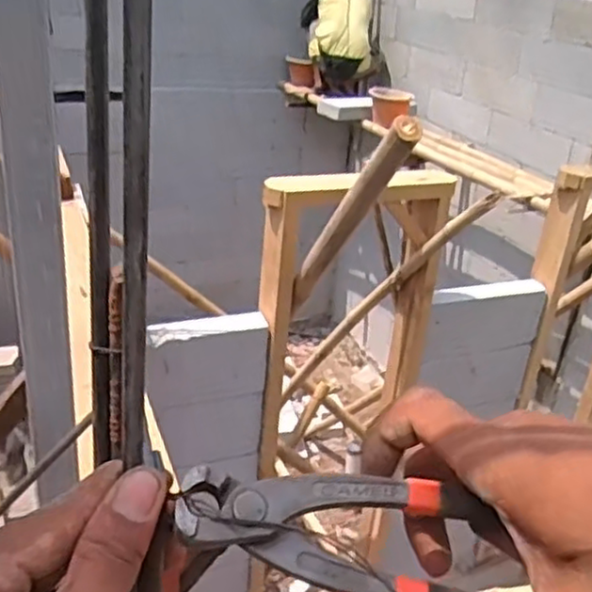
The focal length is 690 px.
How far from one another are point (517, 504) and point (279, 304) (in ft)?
4.691

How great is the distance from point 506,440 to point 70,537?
15.6 cm

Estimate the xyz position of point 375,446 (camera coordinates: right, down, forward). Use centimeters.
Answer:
(3.2, 6.1, 28.3)

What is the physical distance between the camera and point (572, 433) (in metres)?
0.262

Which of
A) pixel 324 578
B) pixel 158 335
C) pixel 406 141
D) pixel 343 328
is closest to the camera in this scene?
pixel 324 578

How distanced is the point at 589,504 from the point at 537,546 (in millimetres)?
24

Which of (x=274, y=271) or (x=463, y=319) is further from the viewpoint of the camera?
(x=463, y=319)

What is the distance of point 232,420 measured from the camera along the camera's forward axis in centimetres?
174.2

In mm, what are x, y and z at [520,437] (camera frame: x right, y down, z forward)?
(83, 52, 254)

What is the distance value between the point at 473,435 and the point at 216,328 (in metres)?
1.417

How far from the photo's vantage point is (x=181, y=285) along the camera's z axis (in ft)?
8.512

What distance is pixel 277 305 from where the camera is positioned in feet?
5.471

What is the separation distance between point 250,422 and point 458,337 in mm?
678

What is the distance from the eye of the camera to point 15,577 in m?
0.222

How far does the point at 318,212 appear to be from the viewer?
61.36 inches

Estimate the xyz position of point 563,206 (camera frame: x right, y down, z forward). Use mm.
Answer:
(774, -259, 1968)

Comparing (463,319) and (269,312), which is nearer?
(269,312)

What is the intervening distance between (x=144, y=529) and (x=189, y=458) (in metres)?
1.555

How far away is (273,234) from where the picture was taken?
161.7cm

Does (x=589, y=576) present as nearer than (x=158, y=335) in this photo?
Yes

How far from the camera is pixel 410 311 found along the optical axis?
187.9cm

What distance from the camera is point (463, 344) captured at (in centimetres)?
204.4

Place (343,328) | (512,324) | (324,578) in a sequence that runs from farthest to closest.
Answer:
(343,328) → (512,324) → (324,578)
